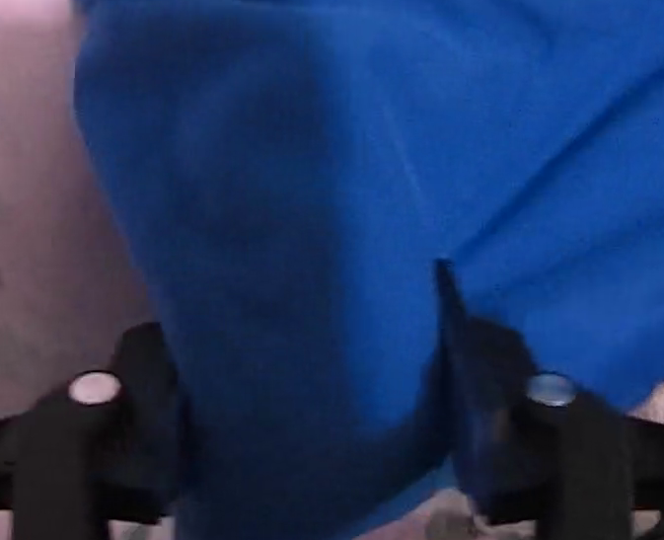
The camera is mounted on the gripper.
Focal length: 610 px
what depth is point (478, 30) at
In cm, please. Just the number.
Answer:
10.9
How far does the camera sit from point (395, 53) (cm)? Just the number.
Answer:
10.0
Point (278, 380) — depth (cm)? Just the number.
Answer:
9.6
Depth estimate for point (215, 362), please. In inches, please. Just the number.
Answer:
3.8
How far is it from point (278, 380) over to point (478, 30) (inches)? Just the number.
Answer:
3.0
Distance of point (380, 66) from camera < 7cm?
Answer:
no
